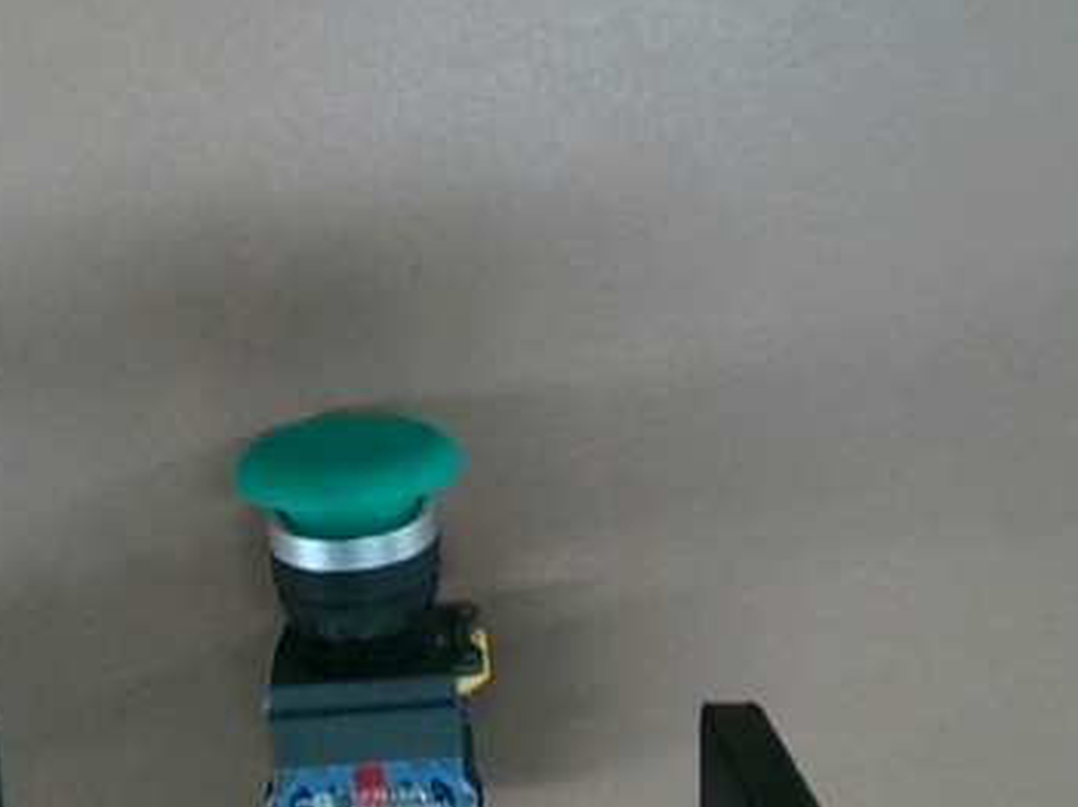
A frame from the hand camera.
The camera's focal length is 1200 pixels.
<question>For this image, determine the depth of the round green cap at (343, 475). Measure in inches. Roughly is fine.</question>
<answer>It's about 8 in away.</answer>
